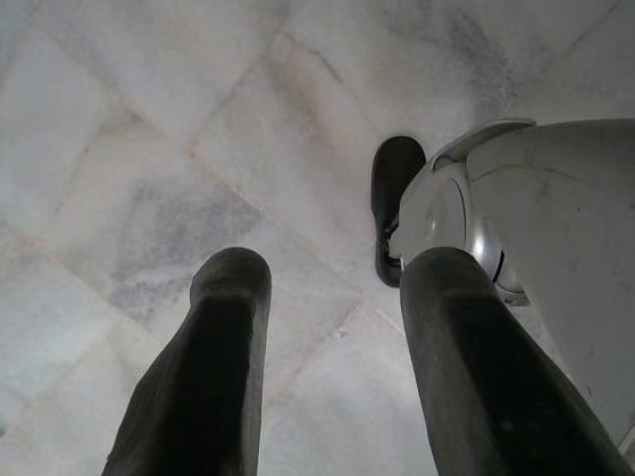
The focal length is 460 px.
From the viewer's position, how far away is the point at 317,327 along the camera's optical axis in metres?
0.626

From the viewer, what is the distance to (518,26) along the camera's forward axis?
0.550 metres

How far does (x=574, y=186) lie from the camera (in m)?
0.153

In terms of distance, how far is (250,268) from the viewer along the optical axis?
0.301 feet

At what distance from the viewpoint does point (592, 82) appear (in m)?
0.554

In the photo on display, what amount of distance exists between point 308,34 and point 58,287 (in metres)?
0.492

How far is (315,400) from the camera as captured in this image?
644 mm

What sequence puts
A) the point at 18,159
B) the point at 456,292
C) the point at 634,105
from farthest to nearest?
the point at 18,159
the point at 634,105
the point at 456,292

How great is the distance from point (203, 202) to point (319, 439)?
0.375 metres

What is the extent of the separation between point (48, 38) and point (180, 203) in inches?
10.79

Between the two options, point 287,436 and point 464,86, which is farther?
point 287,436

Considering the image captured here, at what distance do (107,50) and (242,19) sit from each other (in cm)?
18.2

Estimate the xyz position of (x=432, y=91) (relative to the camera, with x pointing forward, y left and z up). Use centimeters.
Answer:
(56.7, -14.0, 18.0)

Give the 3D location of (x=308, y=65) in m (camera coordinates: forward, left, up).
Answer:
(0.572, 0.012, 0.216)

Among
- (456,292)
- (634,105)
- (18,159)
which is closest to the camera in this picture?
(456,292)

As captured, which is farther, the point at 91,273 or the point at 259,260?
the point at 91,273

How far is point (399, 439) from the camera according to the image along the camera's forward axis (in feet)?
2.109

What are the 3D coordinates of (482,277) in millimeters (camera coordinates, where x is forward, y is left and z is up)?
(89, -32, -8)

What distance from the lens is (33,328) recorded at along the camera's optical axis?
657mm

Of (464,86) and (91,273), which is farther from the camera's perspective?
(91,273)

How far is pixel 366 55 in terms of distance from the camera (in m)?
0.566

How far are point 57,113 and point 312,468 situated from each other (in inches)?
24.21

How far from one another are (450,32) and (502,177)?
16.67 inches
